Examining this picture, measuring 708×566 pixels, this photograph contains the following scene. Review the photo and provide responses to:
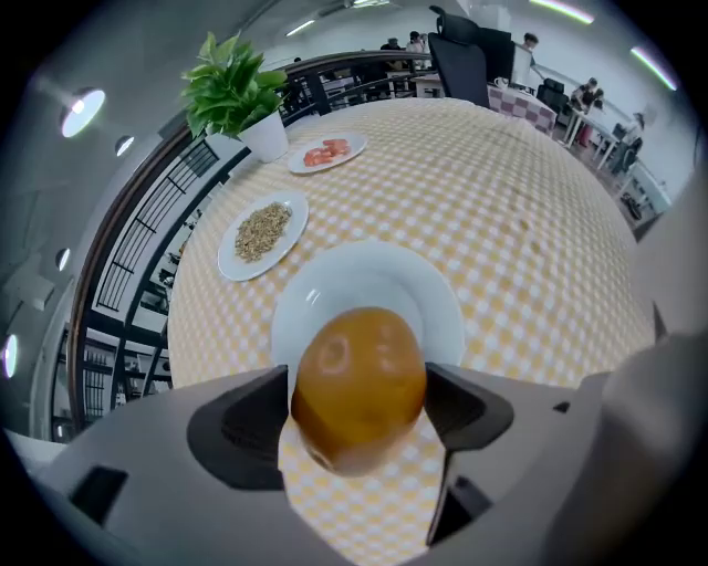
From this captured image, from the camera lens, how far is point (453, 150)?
20.4cm

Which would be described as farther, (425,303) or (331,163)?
(331,163)

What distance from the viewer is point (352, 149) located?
249 millimetres

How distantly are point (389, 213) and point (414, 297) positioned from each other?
0.333ft

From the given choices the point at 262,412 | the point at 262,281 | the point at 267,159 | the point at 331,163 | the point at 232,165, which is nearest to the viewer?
the point at 262,412

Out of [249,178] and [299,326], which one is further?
[249,178]

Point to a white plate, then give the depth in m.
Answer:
(371, 278), 0.147 m

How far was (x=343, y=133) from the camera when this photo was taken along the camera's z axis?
0.924 feet

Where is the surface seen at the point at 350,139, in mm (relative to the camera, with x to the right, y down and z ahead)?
(-9, -284, 266)

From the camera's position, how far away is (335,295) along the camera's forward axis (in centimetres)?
14.9

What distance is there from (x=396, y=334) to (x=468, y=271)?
0.112 m

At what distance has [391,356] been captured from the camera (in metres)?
0.062

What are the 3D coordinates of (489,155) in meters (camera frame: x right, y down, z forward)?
(0.220, -0.211, 0.186)

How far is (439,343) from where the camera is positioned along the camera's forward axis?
0.113 meters

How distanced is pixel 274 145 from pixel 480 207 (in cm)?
42.5

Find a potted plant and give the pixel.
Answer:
[238,90]

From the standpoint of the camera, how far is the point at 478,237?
142 mm

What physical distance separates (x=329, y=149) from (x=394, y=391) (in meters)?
0.369

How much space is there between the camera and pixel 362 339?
6.4cm
